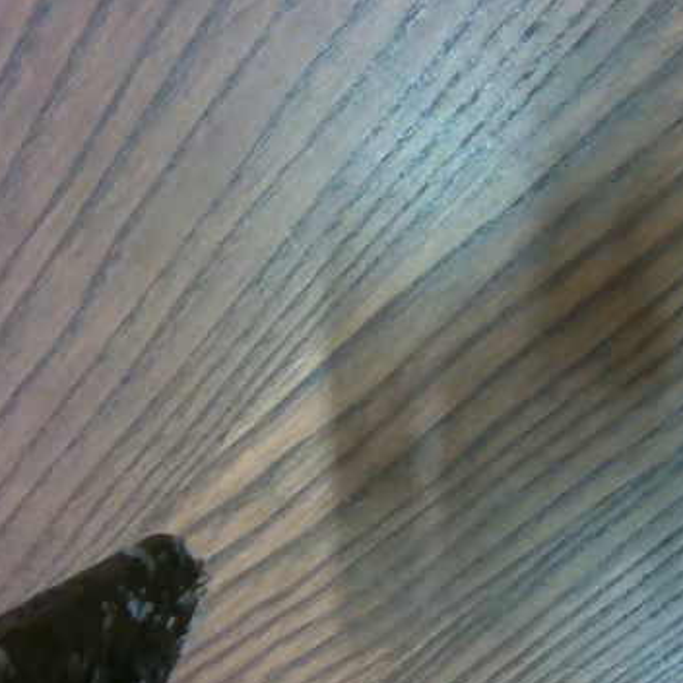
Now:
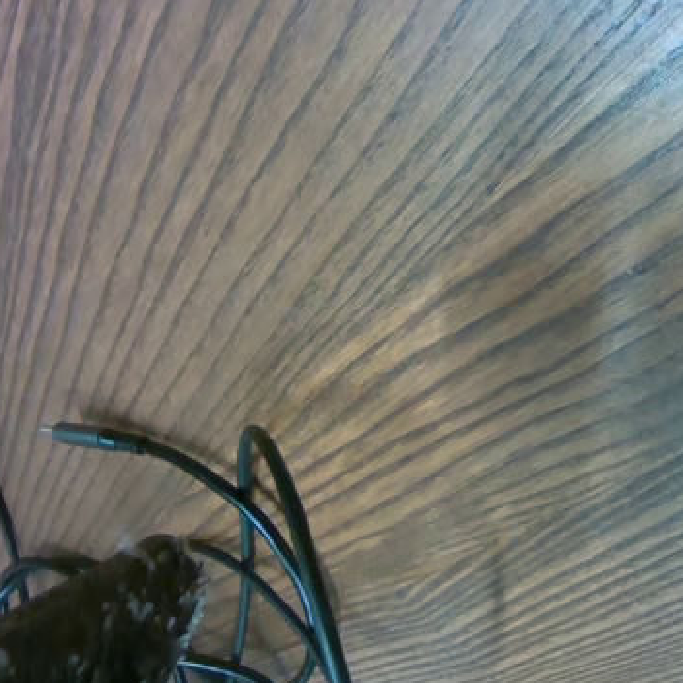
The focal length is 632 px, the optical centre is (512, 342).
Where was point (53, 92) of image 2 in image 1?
out of view
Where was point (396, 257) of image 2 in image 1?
[137, 500]
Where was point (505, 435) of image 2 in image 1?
[257, 658]
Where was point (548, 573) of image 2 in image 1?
out of view
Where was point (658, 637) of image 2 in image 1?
out of view
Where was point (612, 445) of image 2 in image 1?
[357, 652]
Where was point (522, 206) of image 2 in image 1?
[251, 450]
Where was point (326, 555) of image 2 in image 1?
out of view
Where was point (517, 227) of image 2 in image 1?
[248, 468]
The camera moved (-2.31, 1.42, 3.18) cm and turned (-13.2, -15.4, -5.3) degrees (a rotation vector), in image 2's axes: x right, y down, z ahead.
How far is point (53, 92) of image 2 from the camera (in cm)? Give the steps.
Match in image 1: out of view, so can't triangulate
Estimated depth ≈ 17.5 cm
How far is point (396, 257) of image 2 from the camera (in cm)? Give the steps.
Match in image 1: (137, 500)
Lens distortion: small
With the camera's turn undone = (137, 500) rotated by (13.2, 15.4, 5.3) degrees = (341, 319)
Disparity in y = 319 - 257 = 62 px
Pixels from centre = 319 - 342 = -23 px
Depth = (focal length × move down - pixels from centre × move ahead) / disparity = (632 × 1.42 - (-23) × 3.18) / 62 = (897.44 - (-73.14)) / 62 = 970.58 / 62 = 15.7 cm
